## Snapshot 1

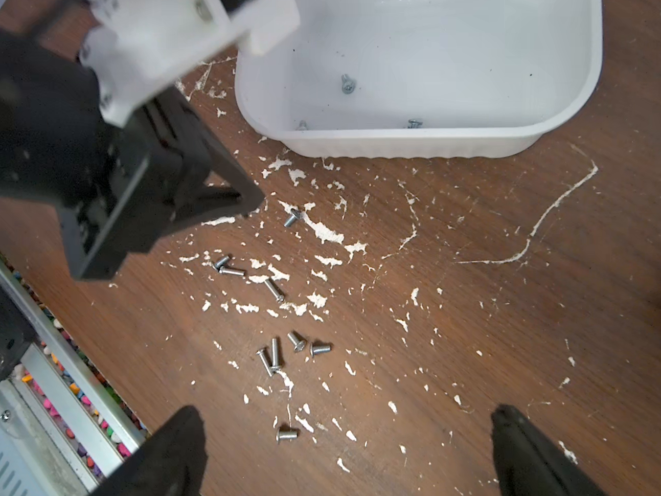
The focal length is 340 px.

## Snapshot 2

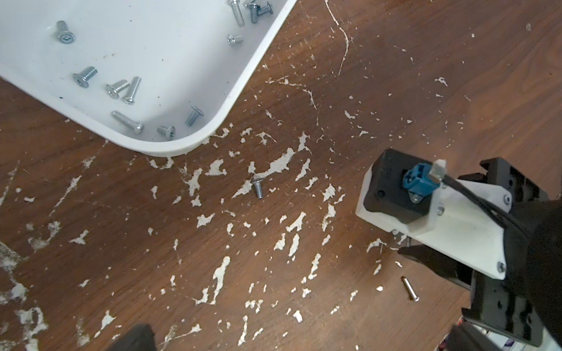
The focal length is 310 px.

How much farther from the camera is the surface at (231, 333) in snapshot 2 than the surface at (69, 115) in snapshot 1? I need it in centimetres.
11.8 cm
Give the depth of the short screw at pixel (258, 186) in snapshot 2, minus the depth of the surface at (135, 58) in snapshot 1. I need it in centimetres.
12.7 cm
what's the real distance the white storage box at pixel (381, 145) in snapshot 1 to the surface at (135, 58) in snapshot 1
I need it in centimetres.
15.7 cm
